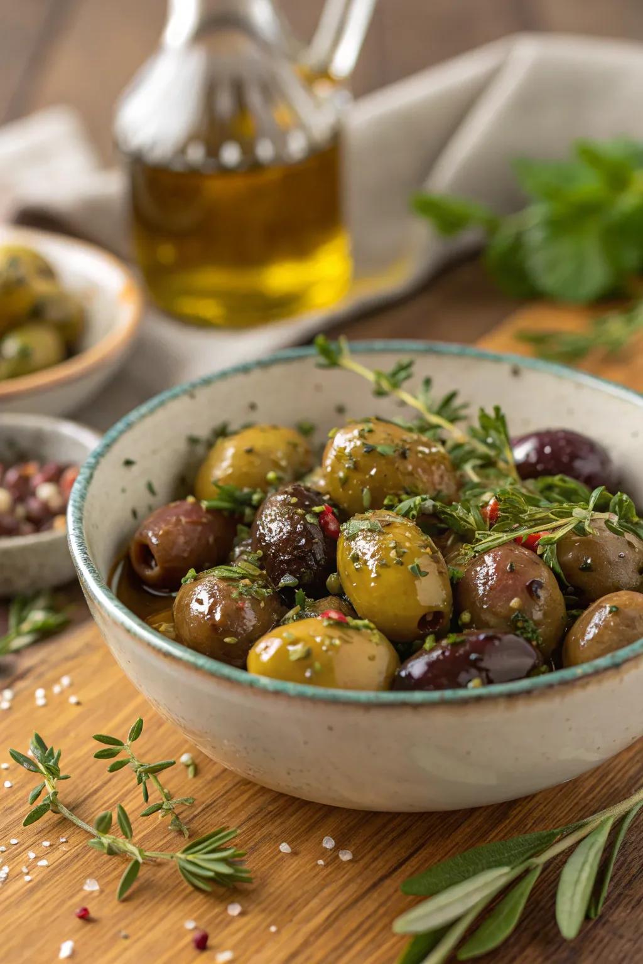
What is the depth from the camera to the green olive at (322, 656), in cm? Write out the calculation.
Edge pixels: (251, 647), (396, 670)
Real size parallel to the image plane ≈ 2.5 cm
Apparent size = sqrt((396 - 251)^2 + (670 - 647)^2) = 147 px
Focal length ≈ 1630 px
Depth = focal length * real size / apparent size = 1630 * 2.5 / 147 = 27.7 cm
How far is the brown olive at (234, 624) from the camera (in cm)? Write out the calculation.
Edge pixels: (182, 584), (277, 624)
Real size parallel to the image plane ≈ 1.9 cm
Apparent size = sqrt((277 - 182)^2 + (624 - 584)^2) = 103 px
Depth = focal length * real size / apparent size = 1630 * 1.9 / 103 = 30.1 cm
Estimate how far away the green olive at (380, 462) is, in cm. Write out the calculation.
Edge pixels: (321, 473), (455, 473)
Real size parallel to the image plane ≈ 2.7 cm
Apparent size = 455 - 321 = 134 px
Depth = focal length * real size / apparent size = 1630 * 2.7 / 134 = 32.8 cm
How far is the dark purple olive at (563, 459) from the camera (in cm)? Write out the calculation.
Edge pixels: (512, 451), (612, 464)
Real size parallel to the image plane ≈ 2.1 cm
Apparent size = sqrt((612 - 512)^2 + (464 - 451)^2) = 101 px
Depth = focal length * real size / apparent size = 1630 * 2.1 / 101 = 33.9 cm
